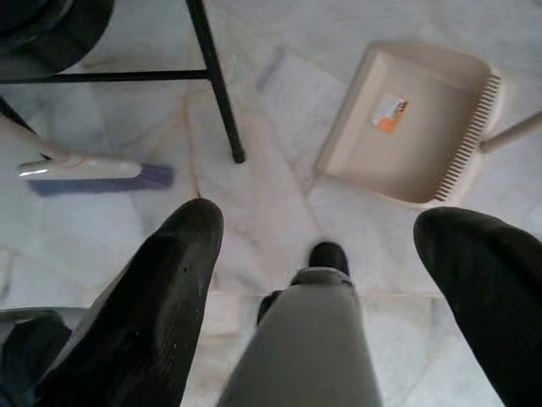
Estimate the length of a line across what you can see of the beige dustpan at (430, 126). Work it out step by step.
True size ~ 23.7 cm
Endpoints: (348, 94), (478, 145)
Apparent size = sqrt((478 - 348)**2 + (145 - 94)**2) = 140 px
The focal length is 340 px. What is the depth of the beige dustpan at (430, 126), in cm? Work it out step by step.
Distance from the camera = focal length * true size / apparent size = 340 * 23.7 / 140 = 57.6 cm
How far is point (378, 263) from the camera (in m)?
0.618
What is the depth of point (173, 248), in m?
0.068
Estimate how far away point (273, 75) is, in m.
0.660
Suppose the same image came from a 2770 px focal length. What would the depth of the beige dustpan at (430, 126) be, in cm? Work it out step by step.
Distance from the camera = focal length * true size / apparent size = 2770 * 23.7 / 140 = 468.9 cm
